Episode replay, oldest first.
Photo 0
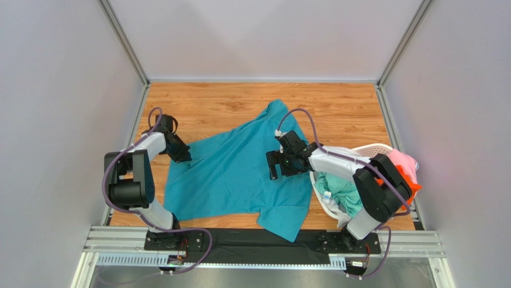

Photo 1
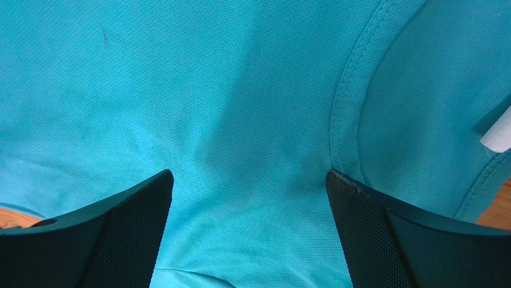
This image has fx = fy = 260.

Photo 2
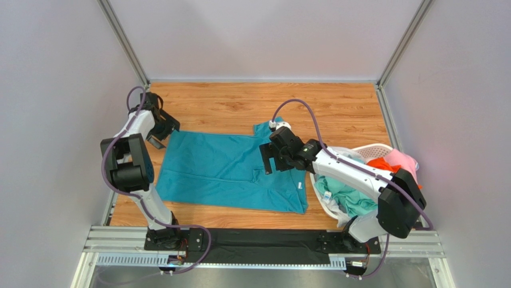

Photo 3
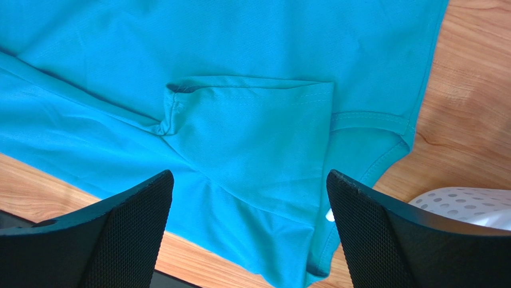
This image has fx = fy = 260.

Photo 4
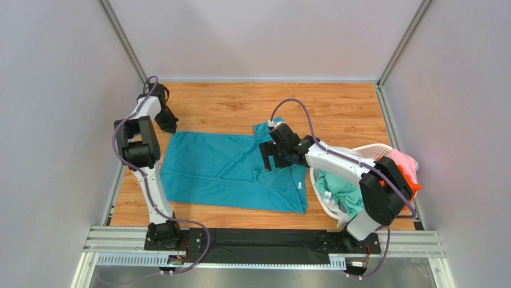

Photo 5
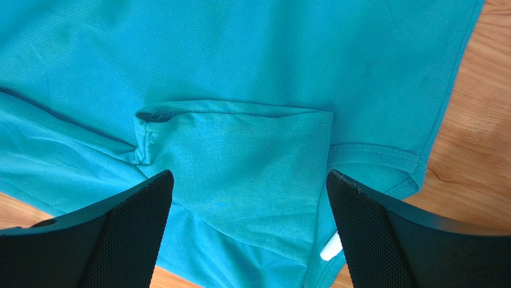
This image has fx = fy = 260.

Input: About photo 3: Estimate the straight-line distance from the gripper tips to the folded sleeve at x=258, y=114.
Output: 9.6 cm.
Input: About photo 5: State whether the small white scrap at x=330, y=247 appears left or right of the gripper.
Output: Right.
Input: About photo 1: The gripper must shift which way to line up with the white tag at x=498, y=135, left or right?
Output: Right.
